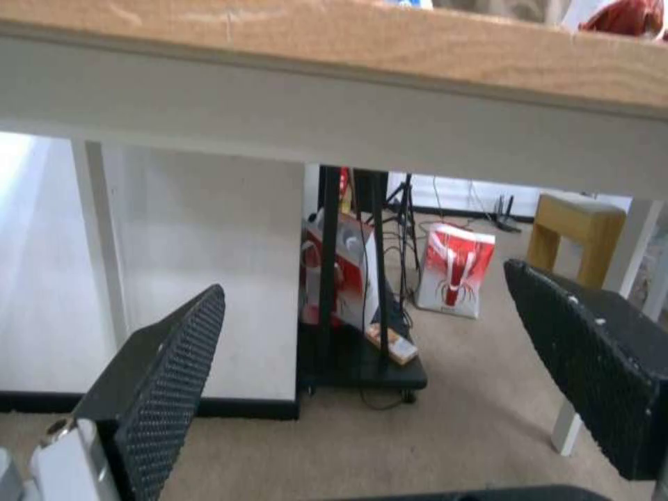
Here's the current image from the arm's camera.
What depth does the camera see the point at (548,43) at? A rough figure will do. Approx. 15 centimeters.
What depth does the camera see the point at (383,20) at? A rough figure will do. Approx. 14 centimeters.
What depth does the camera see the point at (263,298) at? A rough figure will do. Approx. 88 centimeters.
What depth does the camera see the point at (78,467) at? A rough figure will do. Approx. 6 centimeters.
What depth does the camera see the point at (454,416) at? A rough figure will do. Approx. 106 centimeters.
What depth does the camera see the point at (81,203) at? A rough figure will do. Approx. 71 centimeters.
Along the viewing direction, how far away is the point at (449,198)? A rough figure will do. Approx. 297 centimeters.
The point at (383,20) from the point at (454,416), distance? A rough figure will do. Approx. 109 centimeters.
